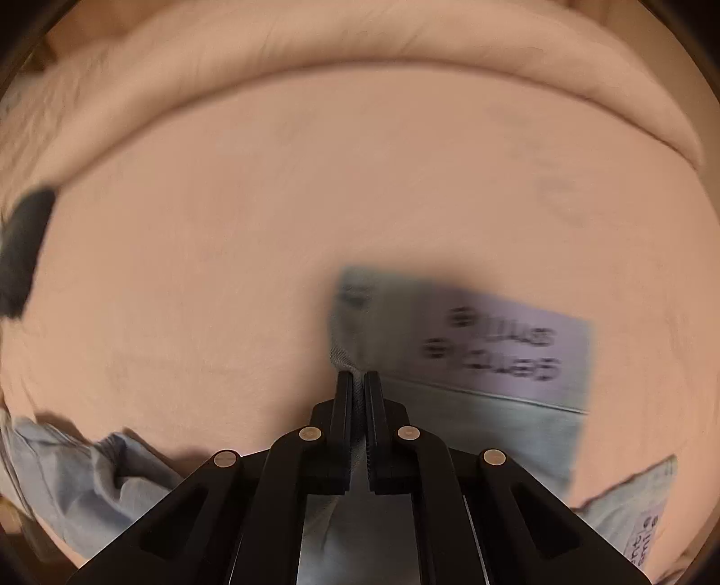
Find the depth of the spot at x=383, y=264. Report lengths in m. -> 0.147 m
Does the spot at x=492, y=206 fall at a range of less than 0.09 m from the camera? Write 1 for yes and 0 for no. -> 0
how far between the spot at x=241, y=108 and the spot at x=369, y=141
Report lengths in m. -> 0.114 m
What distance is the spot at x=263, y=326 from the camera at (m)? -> 0.143 m
